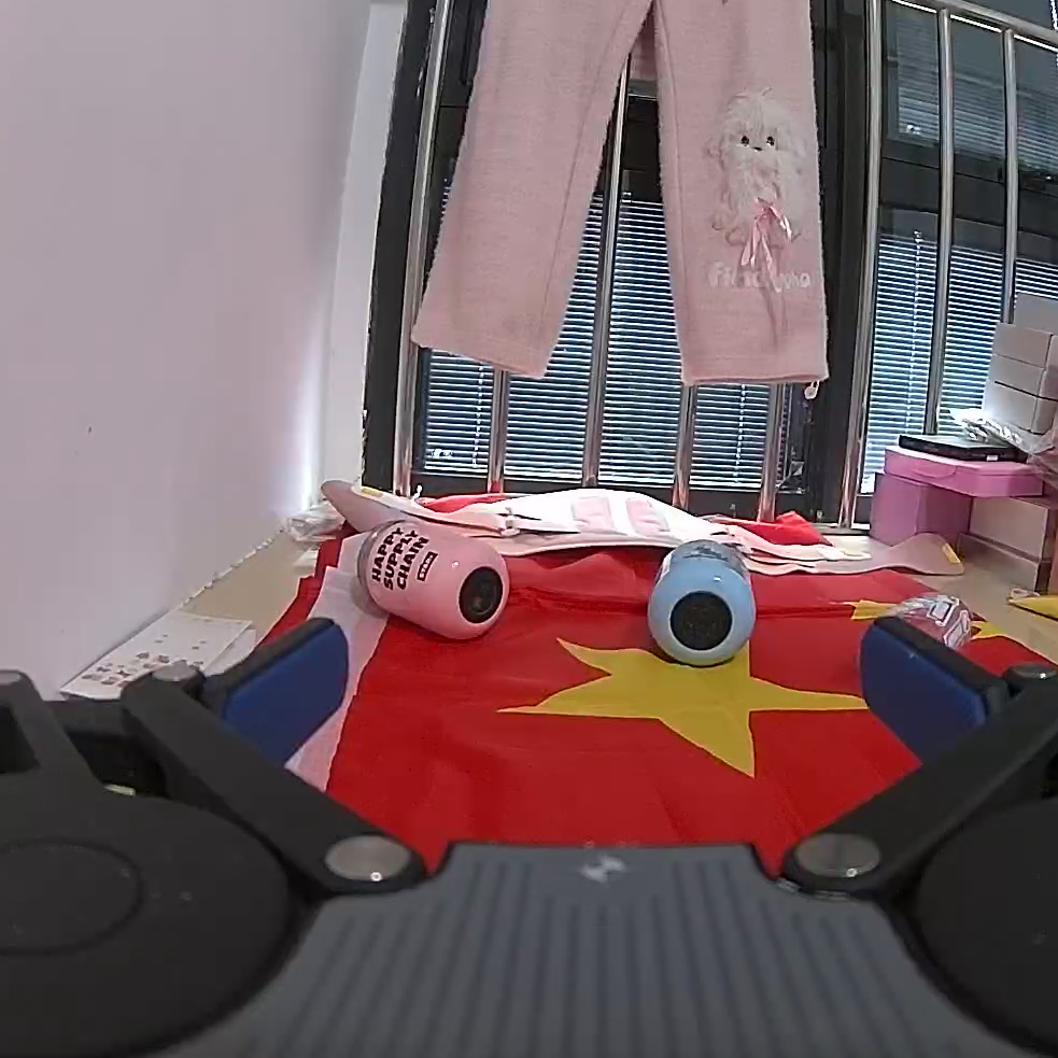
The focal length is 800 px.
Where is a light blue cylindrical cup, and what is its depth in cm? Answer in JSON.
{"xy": [704, 600], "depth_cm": 58.5}
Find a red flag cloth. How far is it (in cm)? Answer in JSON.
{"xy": [494, 735], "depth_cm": 44.7}
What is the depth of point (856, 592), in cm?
82.1
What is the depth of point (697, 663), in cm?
58.7
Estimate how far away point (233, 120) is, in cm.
64.8
